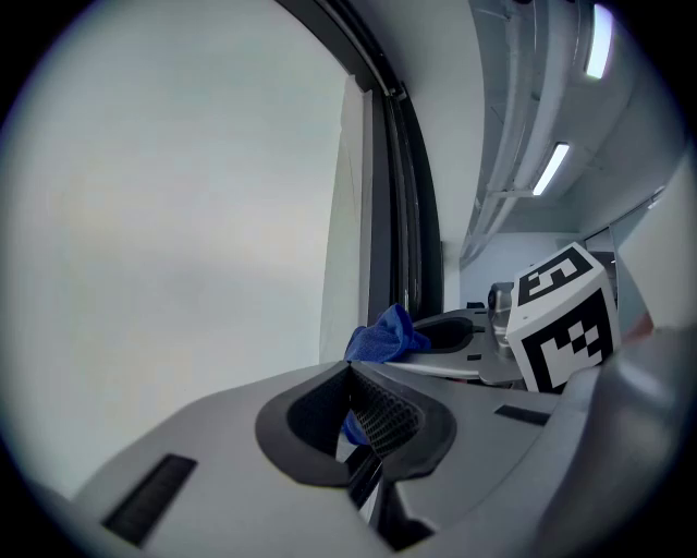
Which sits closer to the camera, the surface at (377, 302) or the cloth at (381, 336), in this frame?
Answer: The cloth at (381, 336).
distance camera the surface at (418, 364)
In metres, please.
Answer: 0.119 metres.
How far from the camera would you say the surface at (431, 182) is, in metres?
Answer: 0.257 metres.
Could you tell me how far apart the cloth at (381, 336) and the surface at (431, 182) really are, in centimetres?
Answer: 28.2 centimetres.
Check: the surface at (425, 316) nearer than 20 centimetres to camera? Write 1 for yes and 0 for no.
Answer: 0
